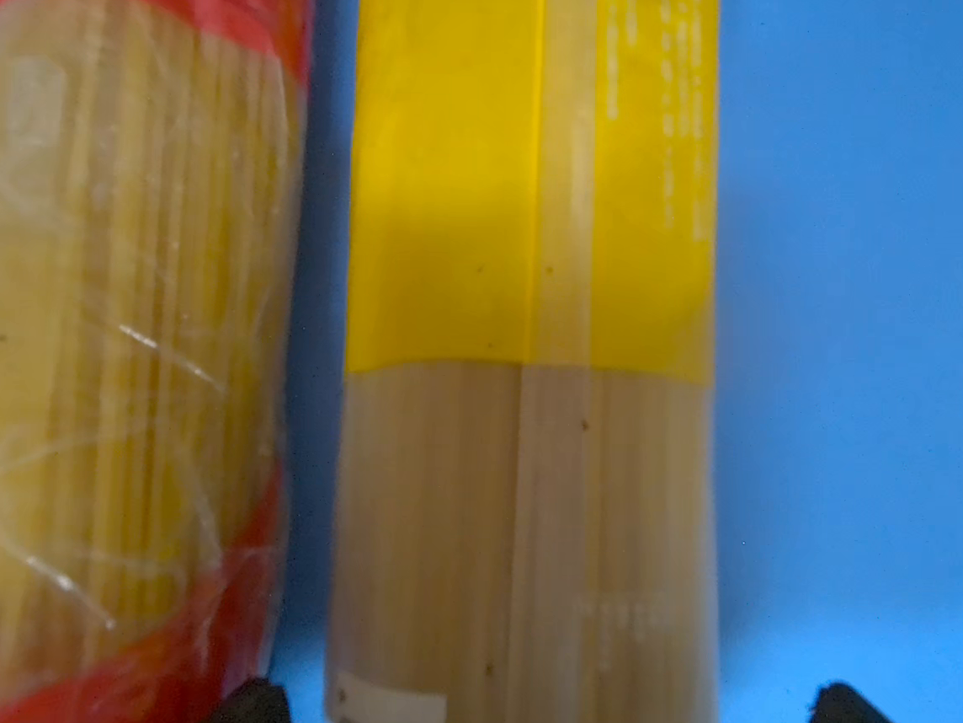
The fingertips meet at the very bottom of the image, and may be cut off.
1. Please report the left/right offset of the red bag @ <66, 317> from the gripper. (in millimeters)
Left 79 millimeters
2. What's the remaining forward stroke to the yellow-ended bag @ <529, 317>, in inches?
Approximately 1.4 inches
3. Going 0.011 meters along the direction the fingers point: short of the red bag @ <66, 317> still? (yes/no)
Yes
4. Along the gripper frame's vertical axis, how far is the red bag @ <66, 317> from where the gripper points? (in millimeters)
Up 55 millimeters
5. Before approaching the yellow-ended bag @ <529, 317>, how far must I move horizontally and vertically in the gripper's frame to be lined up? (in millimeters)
Left 3 millimeters, up 51 millimeters
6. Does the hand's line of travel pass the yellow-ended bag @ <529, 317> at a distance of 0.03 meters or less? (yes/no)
No
